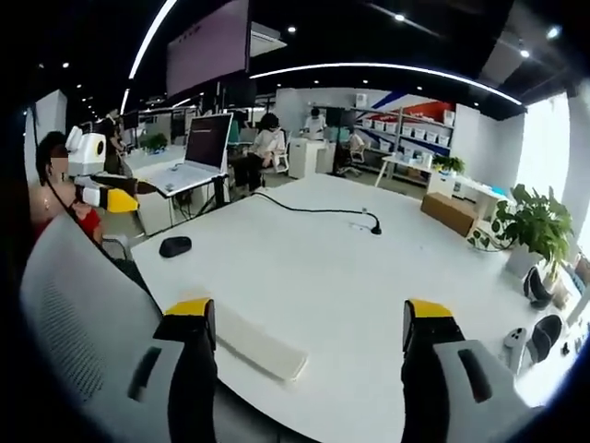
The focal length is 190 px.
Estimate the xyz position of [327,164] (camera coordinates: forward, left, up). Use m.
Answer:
(4.603, -0.567, 1.245)

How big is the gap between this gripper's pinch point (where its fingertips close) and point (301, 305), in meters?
0.25

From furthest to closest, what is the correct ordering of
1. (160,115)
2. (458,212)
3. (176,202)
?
1. (160,115)
2. (176,202)
3. (458,212)

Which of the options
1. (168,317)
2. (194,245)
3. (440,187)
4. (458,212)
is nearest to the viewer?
(168,317)

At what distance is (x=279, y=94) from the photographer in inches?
223.98

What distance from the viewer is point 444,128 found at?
4.15 meters

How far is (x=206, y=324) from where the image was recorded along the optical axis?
0.07 m

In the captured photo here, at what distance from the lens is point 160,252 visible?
40.5 centimetres

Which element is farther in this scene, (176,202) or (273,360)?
(176,202)

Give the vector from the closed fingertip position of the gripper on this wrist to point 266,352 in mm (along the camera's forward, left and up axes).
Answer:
(124, 71, -161)

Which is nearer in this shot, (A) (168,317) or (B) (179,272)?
(A) (168,317)

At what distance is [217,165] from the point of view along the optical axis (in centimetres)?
70.9

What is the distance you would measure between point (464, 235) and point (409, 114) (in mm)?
5675

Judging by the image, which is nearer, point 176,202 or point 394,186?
point 176,202

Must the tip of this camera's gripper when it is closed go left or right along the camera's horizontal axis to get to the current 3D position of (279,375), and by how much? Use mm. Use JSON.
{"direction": "left", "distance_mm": 48}

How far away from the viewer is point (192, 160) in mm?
809

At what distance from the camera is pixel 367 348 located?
0.866ft

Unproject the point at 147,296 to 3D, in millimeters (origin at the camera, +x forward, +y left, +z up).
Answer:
(282, 330, -169)

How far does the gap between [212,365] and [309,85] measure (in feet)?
23.49

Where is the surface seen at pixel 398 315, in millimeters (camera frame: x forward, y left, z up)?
(328, -192, -202)

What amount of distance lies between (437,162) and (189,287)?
3.78 meters

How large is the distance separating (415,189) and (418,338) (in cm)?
475.9

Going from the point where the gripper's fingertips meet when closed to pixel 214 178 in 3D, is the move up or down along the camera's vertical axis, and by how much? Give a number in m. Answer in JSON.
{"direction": "up", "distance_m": 0.197}

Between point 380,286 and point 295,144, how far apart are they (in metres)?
3.93

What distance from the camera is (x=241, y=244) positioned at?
0.51 metres

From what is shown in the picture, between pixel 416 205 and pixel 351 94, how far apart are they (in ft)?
19.20

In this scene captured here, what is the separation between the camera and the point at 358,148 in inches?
186.76
